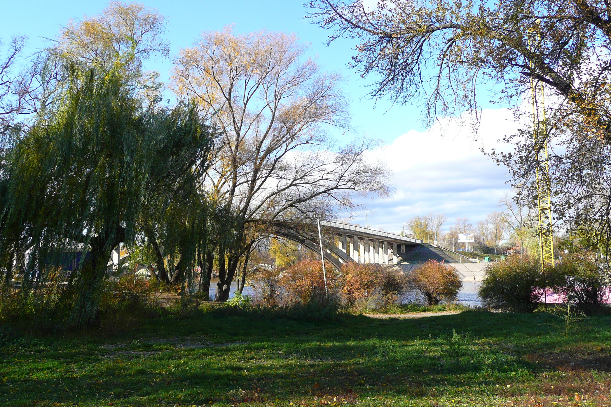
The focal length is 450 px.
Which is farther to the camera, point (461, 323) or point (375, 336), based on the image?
point (461, 323)

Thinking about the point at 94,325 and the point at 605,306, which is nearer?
the point at 94,325

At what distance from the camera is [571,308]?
17.2m

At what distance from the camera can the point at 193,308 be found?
15.2 meters

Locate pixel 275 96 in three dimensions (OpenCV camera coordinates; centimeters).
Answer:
(-160, -564, 2355)

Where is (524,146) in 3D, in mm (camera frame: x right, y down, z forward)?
(3962, -1030, 8241)

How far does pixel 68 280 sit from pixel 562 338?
1218 centimetres

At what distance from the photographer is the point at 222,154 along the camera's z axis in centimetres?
2223

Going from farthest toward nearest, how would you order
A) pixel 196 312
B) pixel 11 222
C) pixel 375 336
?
pixel 196 312
pixel 375 336
pixel 11 222

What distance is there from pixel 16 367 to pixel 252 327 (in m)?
6.98

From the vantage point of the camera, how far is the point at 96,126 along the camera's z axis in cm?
1050

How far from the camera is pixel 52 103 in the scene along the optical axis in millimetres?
11053

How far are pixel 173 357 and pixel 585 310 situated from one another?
1563cm

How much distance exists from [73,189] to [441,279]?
18.6 meters

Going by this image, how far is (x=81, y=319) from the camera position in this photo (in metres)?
10.6

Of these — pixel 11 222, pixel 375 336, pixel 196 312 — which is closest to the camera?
pixel 11 222

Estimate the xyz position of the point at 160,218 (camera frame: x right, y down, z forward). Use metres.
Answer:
(-3.86, 0.40, 11.79)

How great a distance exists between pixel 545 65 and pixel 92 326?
11550 millimetres

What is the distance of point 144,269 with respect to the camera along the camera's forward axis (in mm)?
19440

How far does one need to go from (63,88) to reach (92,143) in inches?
77.4

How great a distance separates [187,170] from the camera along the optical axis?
1248cm

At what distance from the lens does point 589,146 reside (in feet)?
25.7

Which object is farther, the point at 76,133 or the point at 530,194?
the point at 76,133
